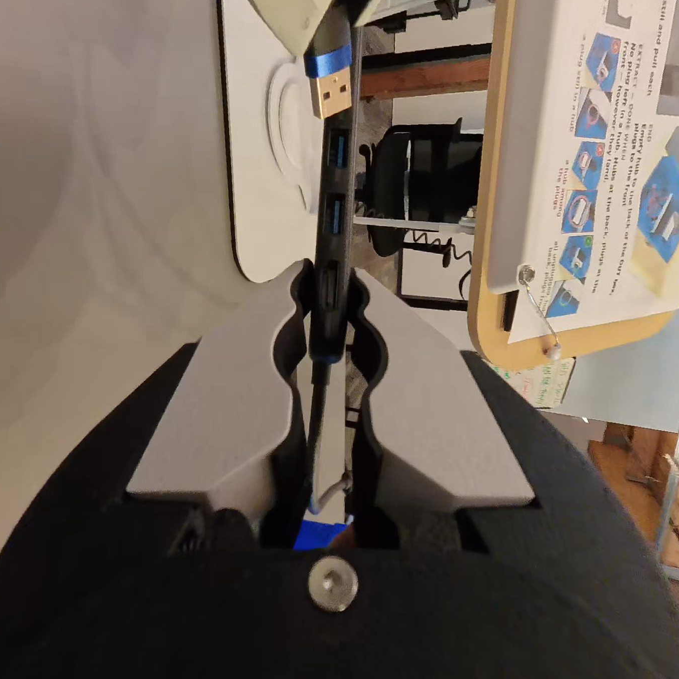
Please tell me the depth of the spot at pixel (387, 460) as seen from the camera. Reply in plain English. In this image, the depth of the spot at pixel (387, 460) is roughly 7.2 cm.
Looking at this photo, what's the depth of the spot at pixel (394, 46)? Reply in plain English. The camera is separated from the spot at pixel (394, 46) by 331.0 cm.
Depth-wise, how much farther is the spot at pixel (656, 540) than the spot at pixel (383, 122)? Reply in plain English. Behind the spot at pixel (383, 122), at a greater camera distance, sits the spot at pixel (656, 540), by 103.8 cm.
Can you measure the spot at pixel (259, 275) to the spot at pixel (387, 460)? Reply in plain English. distance from the spot at pixel (259, 275) to the spot at pixel (387, 460) is roughly 23.4 cm
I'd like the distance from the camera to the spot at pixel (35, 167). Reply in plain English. The spot at pixel (35, 167) appears at a camera distance of 13.9 cm.
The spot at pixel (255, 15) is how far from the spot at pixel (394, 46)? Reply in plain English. The estimated distance from the spot at pixel (255, 15) to the spot at pixel (394, 46) is 391.0 cm.
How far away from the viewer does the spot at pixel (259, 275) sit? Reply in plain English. From the look of it, the spot at pixel (259, 275) is 28.6 cm from the camera.
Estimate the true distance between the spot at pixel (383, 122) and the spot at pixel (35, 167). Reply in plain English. The direct distance between the spot at pixel (383, 122) and the spot at pixel (35, 167) works out to 372.3 cm.
